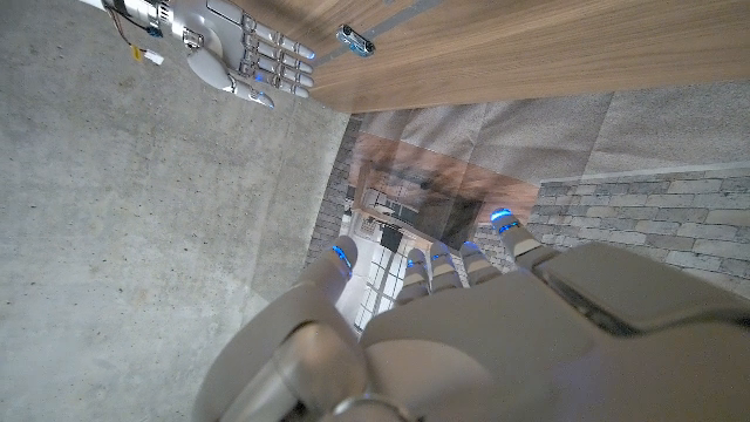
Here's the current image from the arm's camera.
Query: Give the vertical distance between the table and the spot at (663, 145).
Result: 2.3 in.
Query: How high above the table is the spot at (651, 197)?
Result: 5.1 in.
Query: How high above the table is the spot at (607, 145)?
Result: 2.5 in.
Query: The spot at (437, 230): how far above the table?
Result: 10.7 in.
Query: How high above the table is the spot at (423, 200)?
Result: 8.6 in.
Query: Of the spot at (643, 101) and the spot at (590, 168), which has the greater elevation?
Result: The spot at (590, 168).
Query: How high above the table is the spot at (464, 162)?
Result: 4.5 in.
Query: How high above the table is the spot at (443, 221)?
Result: 9.8 in.
